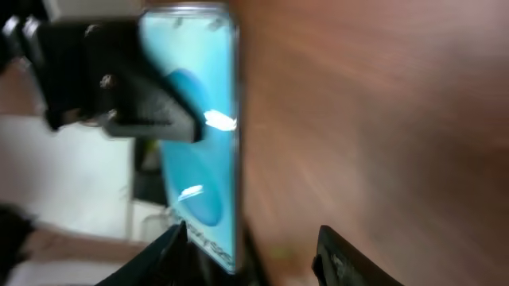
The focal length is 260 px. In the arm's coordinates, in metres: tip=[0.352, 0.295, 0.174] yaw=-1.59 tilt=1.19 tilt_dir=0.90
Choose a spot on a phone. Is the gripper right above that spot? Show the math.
Phone: at (188, 30)
Going straight down, the gripper lands at: (493, 214)
Error right in the image ≈ -0.021 m
Error up in the image ≈ 0.089 m
Image right, in the arm's axes = (cos(yaw), sin(yaw)) = (cos(-1.59), sin(-1.59)) = (-0.019, -1.000)
Image up, in the arm's axes = (-sin(yaw), cos(yaw)) = (1.000, -0.019)
Move = error right × image right + error up × image up = -0.021 × (-0.019, -1.000) + 0.089 × (1.000, -0.019) = (0.089, 0.019) m
New position = tip + move = (0.352, 0.295) + (0.089, 0.019) = (0.441, 0.314) m
Length of the move = √(0.089² + 0.019²) = 0.091 m
Lined up (within 0.02 m)? 0.091 ≥ 0.02, so no
